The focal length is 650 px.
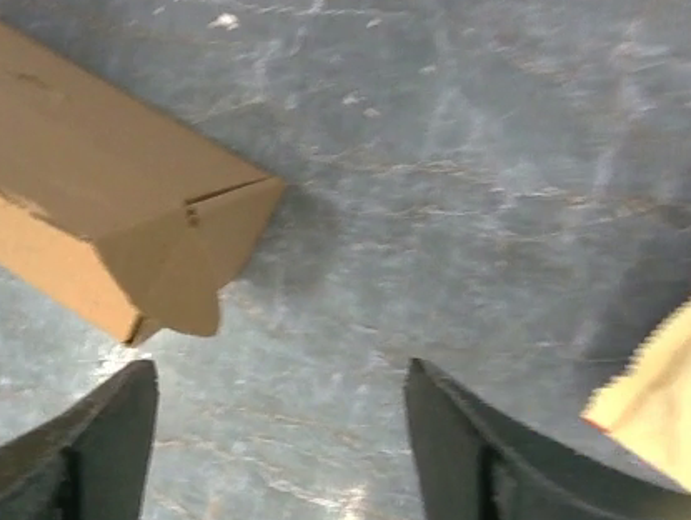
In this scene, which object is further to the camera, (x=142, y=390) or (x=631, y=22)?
(x=631, y=22)

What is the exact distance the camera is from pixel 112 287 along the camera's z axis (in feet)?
0.555

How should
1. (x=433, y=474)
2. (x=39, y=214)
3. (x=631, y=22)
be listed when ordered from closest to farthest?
(x=433, y=474), (x=39, y=214), (x=631, y=22)

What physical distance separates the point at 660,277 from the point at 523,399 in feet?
0.238

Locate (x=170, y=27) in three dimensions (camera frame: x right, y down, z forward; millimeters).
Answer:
(-77, -102, 287)

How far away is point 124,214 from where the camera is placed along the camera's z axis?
171 mm

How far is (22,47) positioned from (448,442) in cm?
25.4

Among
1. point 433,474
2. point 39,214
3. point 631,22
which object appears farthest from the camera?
point 631,22

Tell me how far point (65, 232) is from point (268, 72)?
155 mm

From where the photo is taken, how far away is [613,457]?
27.4 centimetres

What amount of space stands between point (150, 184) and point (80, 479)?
0.397ft

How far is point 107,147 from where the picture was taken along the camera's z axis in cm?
21.0

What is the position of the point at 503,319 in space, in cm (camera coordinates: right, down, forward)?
(6.5, 2.5, 27.7)

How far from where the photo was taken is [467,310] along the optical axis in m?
0.278

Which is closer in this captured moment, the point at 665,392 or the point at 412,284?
the point at 665,392

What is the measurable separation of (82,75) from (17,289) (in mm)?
105

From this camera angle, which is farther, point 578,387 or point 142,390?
point 578,387

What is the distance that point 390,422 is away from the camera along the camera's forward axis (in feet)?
0.928

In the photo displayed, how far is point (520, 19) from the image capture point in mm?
273

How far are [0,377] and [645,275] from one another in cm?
29.3

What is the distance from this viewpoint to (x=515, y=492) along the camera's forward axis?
8.3 cm

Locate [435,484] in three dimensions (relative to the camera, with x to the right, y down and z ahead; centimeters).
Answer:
(1.7, 4.3, 12.5)

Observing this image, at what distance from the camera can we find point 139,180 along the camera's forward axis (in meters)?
0.196
